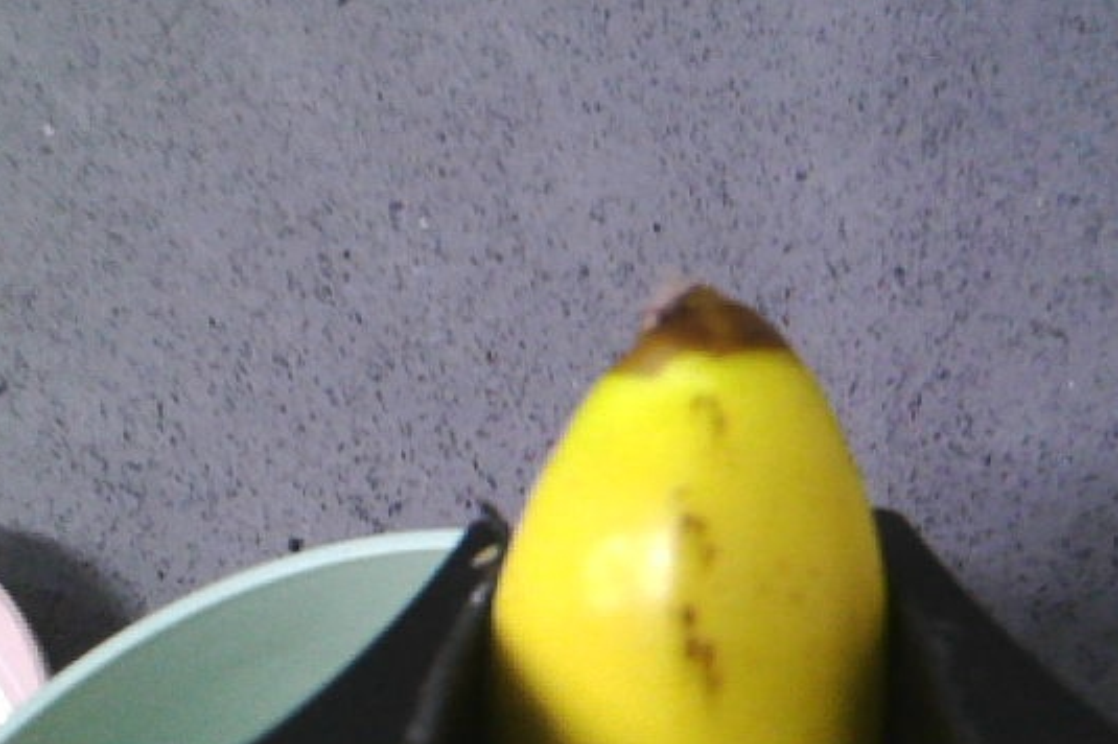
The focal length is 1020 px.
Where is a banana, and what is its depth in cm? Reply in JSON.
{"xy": [686, 655], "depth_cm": 7.9}
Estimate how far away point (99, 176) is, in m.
0.372
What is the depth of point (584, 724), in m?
0.080
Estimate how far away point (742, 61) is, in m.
0.353
